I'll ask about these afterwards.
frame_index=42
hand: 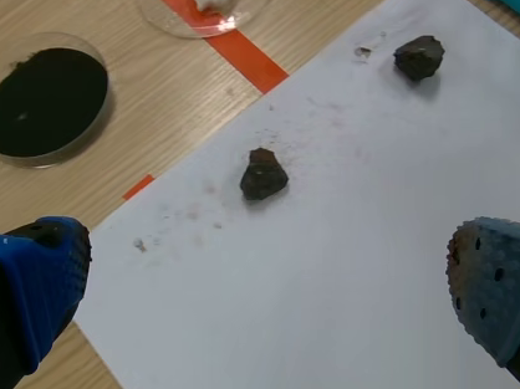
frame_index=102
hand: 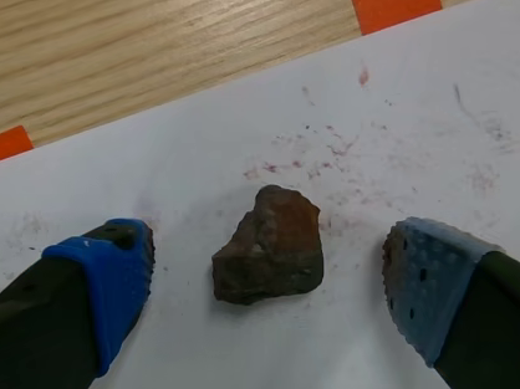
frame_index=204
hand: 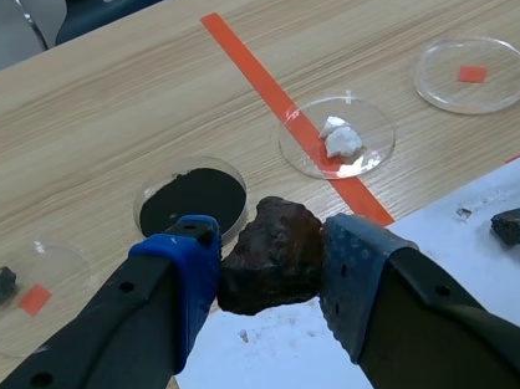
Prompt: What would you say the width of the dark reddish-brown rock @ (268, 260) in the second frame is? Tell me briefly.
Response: Somewhere near 2.2 cm.

